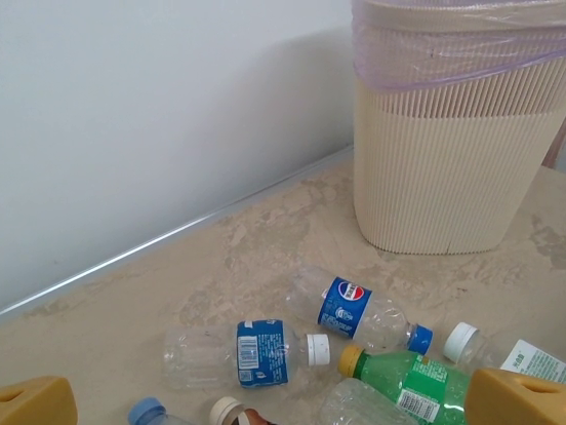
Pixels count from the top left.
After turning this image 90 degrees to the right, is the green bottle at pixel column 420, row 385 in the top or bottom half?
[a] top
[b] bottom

[b]

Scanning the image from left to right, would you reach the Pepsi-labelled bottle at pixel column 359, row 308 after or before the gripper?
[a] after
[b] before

[a]

